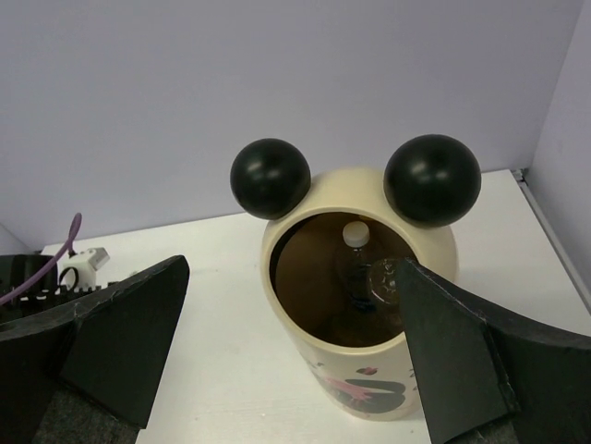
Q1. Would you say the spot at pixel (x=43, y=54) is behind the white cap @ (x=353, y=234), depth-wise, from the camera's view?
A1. yep

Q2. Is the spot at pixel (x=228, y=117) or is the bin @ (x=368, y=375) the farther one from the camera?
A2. spot at pixel (x=228, y=117)

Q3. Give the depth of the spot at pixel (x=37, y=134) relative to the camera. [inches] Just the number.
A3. 25.9

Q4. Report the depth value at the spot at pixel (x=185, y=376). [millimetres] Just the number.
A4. 596

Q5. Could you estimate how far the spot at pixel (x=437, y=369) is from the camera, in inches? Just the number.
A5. 4.1

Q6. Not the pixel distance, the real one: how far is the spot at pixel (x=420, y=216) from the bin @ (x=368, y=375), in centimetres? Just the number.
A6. 16.9

